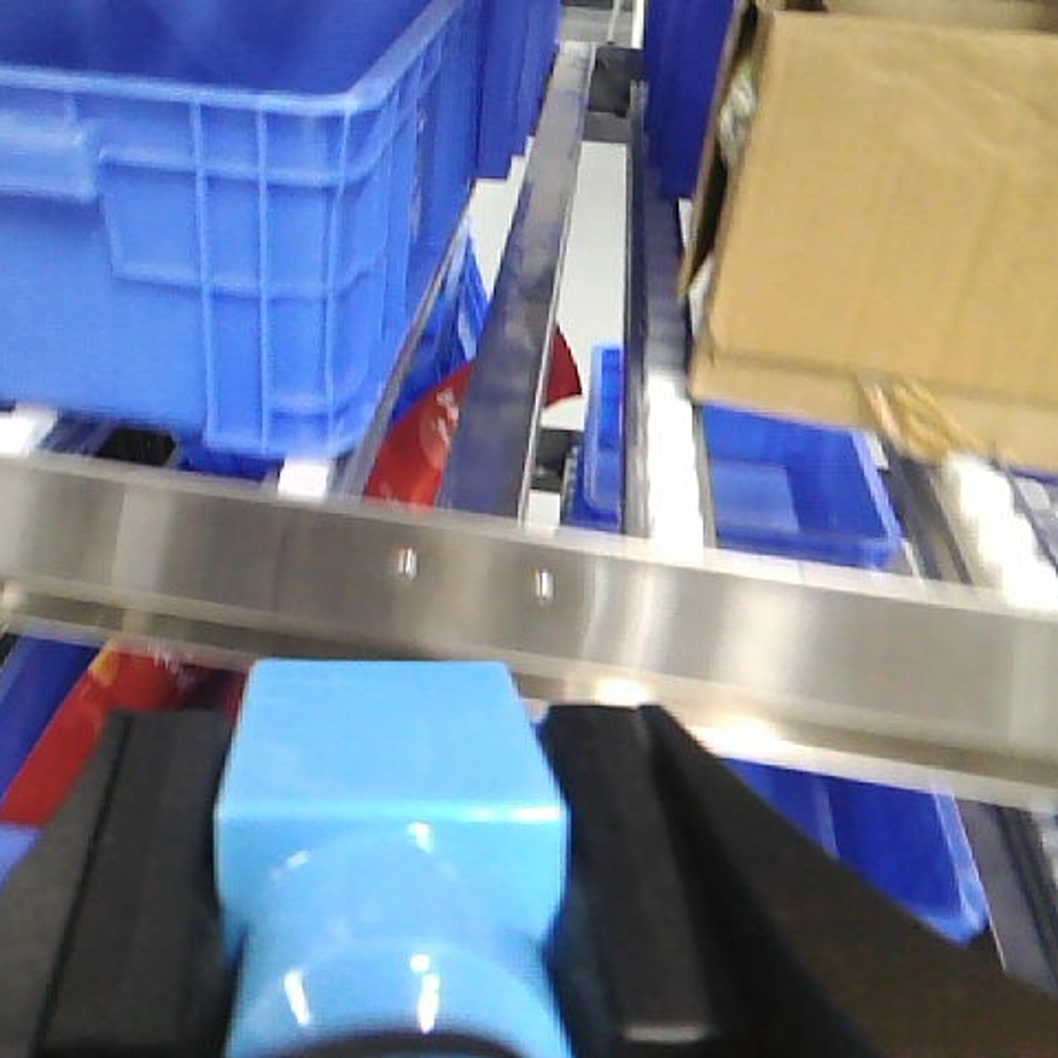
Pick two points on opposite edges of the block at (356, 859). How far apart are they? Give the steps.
True size ≈ 3.0 cm
Edges: (214, 859), (567, 859)
Size in the image = 567 - 214 = 353 px
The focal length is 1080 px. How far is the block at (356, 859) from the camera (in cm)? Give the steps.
Distance = focal length · true size / size in the image = 1080 · 3.0 / 353 = 9.2 cm
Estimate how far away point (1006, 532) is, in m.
0.495
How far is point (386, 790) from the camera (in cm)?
9.5
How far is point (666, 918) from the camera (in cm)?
8.6
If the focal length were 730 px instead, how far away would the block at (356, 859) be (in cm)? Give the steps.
Distance = focal length · true size / size in the image = 730 · 3.0 / 353 = 6.2 cm
